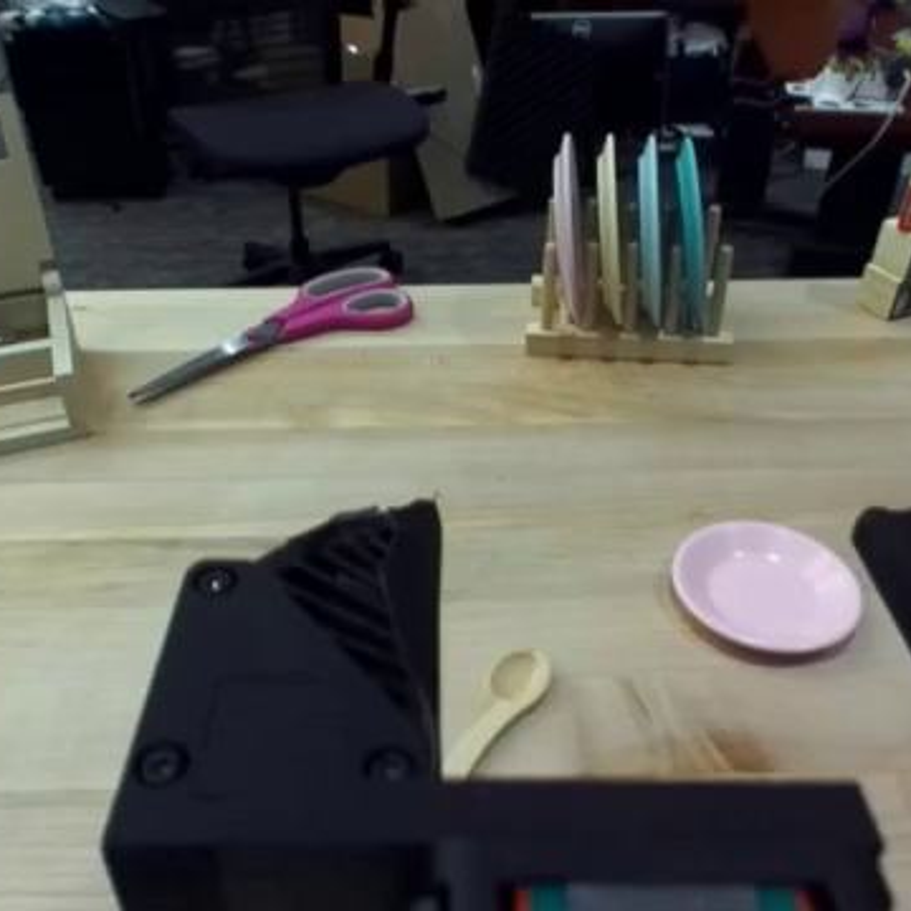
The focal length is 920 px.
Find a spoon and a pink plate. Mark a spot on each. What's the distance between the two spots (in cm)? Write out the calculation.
Spoon: pixel (520, 674), depth: about 37.5 cm
Pink plate: pixel (768, 585), depth: about 40.7 cm
Difference in the image plane: about 11.7 cm
Depth difference = 40.7 - 37.5 = 3.2 cm
Straight-line distance = sqrt(difference in the image plane^2 + depth difference^2) = sqrt(11.7^2 + 3.2^2) = 12.1 cm
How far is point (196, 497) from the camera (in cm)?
46.7
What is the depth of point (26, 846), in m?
0.316
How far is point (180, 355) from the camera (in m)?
0.582
